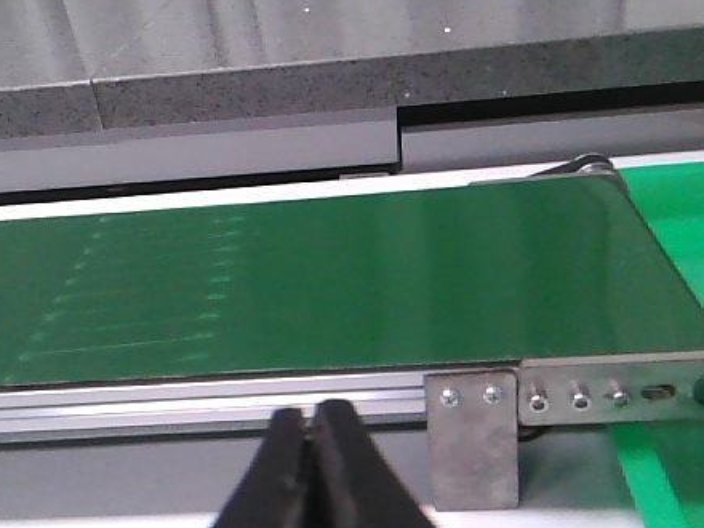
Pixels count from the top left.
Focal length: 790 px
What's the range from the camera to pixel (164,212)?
42.8 centimeters
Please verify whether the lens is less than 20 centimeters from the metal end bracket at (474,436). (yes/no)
no
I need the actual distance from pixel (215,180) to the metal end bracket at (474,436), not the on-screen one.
37.9 centimeters
